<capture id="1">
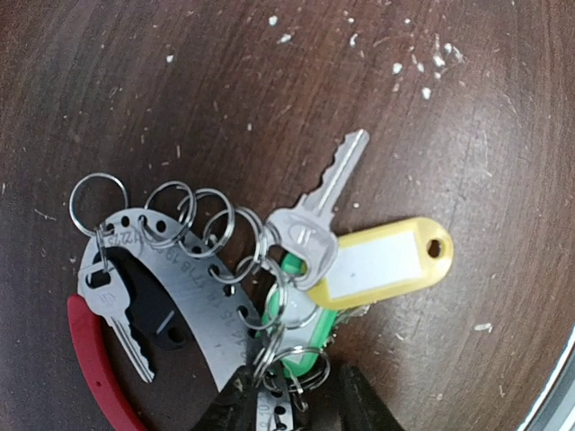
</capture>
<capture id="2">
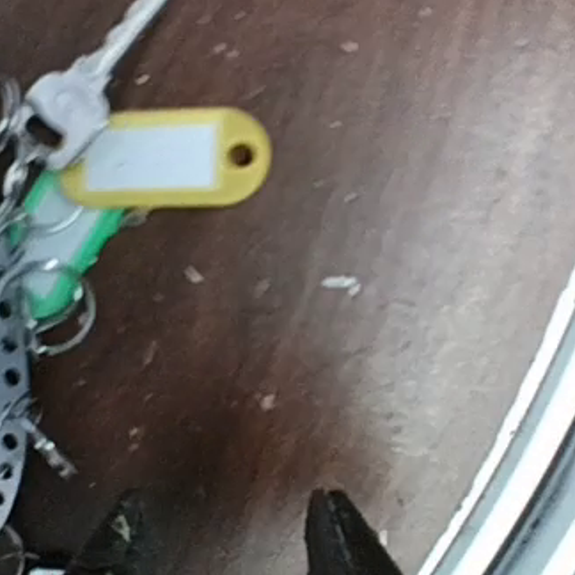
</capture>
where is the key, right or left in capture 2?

left

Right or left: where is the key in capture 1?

left

